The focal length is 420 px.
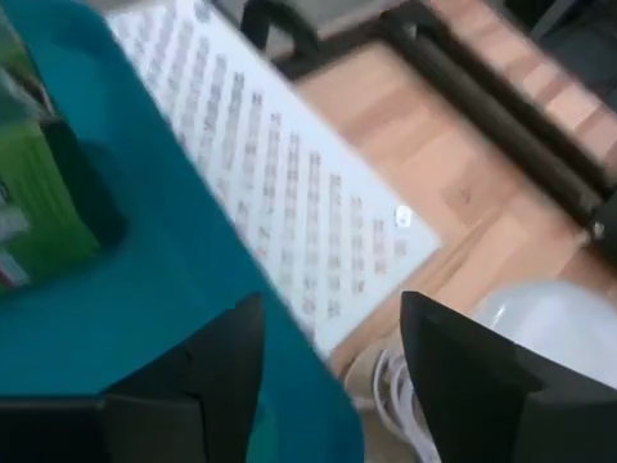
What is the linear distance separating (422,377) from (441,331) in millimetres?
16

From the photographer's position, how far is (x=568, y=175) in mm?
452

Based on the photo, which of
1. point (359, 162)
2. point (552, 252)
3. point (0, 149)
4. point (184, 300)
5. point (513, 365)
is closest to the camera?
point (513, 365)

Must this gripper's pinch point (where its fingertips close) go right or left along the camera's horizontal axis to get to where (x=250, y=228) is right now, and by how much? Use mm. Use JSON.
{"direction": "left", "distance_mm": 35}

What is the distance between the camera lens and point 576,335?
16.7cm

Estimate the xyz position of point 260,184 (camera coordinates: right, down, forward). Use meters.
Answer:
(-0.024, -0.023, 0.207)

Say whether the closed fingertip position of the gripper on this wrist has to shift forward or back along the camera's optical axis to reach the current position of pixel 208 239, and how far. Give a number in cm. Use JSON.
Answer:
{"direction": "forward", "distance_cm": 6.3}

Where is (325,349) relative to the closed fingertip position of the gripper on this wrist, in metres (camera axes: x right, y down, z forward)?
(0.000, 0.030, 0.068)

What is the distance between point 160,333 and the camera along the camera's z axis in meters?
0.172

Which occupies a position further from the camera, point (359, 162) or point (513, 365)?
point (359, 162)

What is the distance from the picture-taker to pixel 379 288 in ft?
0.646

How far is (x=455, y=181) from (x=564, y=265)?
0.133 meters

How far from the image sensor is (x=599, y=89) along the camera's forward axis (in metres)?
1.838

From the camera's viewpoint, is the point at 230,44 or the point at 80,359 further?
the point at 230,44

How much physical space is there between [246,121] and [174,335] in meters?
0.117

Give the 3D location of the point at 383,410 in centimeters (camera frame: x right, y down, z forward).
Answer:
(5.1, 12.2, 28.3)

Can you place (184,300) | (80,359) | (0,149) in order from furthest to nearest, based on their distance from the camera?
(184,300) > (80,359) > (0,149)

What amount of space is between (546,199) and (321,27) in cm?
30.3

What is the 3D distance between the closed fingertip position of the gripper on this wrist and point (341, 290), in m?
0.082

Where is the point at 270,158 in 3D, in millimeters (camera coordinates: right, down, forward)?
(-20, -38, 216)

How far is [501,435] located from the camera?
64mm

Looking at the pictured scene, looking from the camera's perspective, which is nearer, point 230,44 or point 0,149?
point 0,149

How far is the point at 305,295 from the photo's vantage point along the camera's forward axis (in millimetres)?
186

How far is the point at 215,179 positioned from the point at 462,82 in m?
0.382

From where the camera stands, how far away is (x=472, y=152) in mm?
452

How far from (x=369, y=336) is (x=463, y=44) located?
376mm

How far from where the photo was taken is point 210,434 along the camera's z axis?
0.060m
